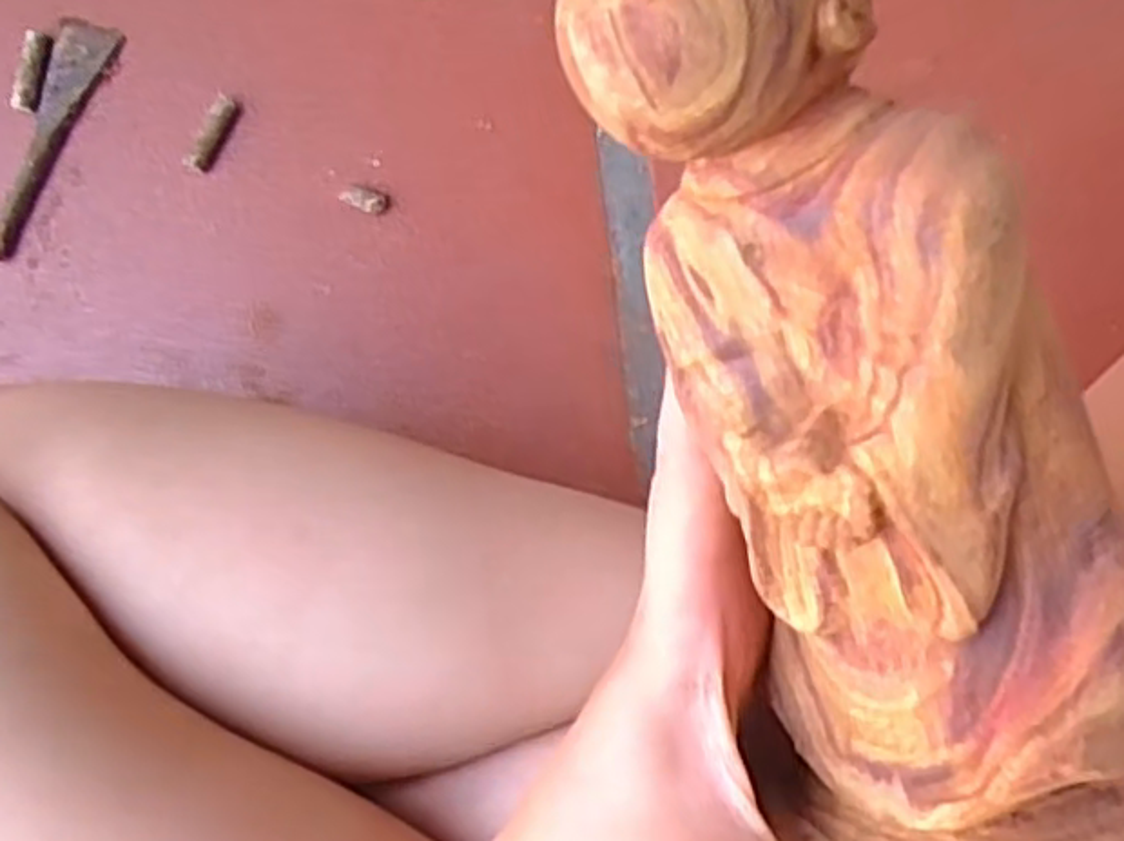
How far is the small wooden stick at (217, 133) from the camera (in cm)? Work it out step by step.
Edges: (233, 95), (193, 169)
Actual size ≈ 3.3 cm
Size in the image = sqrt((233 - 193)^2 + (169 - 95)^2) = 84 px
Focal length ≈ 1080 px
Depth = focal length * actual size / size in the image = 1080 * 3.3 / 84 = 42.4 cm
